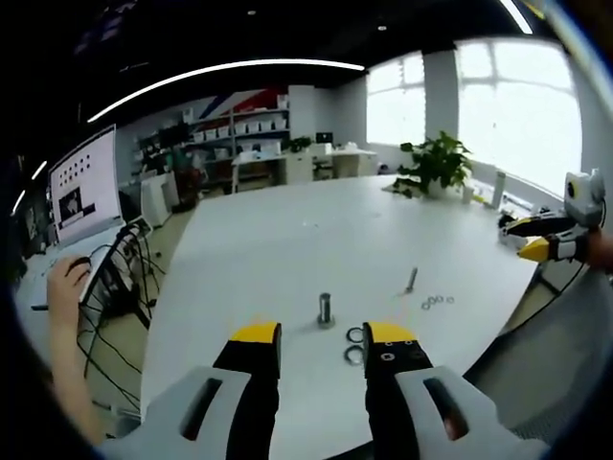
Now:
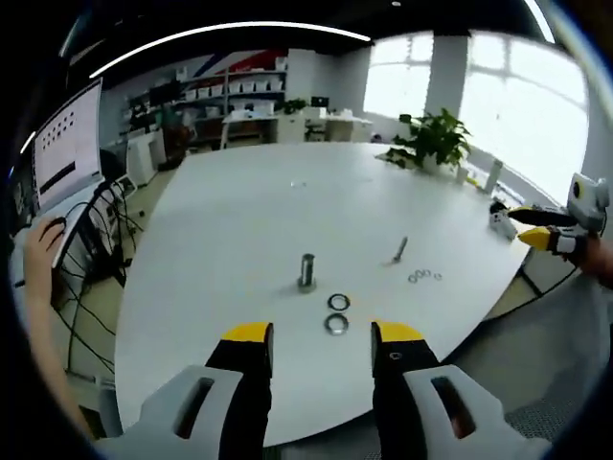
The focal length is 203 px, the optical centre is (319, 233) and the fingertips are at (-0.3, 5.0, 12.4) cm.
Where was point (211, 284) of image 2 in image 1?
[234, 324]
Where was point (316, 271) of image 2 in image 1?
[333, 309]
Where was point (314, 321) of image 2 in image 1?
[334, 354]
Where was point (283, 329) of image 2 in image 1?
[302, 363]
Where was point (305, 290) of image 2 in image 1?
[324, 327]
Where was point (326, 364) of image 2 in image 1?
[346, 392]
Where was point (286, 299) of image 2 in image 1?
[307, 335]
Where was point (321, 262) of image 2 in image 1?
[337, 299]
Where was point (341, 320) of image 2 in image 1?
[360, 351]
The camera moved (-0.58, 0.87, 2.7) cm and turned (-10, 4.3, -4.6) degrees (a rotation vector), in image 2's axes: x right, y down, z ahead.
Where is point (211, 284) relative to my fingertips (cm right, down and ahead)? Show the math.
Match in image 1: (234, 324)
Lens distortion: too large to triangulate
Estimated depth ≈ 30.6 cm
Right of the camera ≈ -18.6 cm
Down from the camera ≈ 8.7 cm
From the fingertips = (right, down, depth) - fingertips = (-18.6, 8.7, 30.6) - (-0.3, 5.0, 12.4) = (-18.3, 3.7, 18.2) cm
Is that point where the fingertips would close? no
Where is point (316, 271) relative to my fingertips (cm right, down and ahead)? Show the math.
Match in image 1: (333, 309)
Lens distortion: small
Corrected for the turn = (333, 309) rotated by (10, -4.3, 4.6) degrees = (313, 271)
Shift in x = 313 - 316 = -3 px, too small to triangulate
Estimated depth ≈ 35.4 cm
Right of the camera = (x - centre x) · depth / focal length = (316 - 319) · 35.4 / 203 = -0.5 cm
Down from the camera = (y - centre y) · depth / focal length = (271 - 233) · 35.4 / 203 = 6.6 cm
From the fingertips = (right, down, depth) - fingertips = (-0.5, 6.6, 35.4) - (-0.3, 5.0, 12.4) = (-0.2, 1.6, 23.0) cm
Is that point where the fingertips would close? no
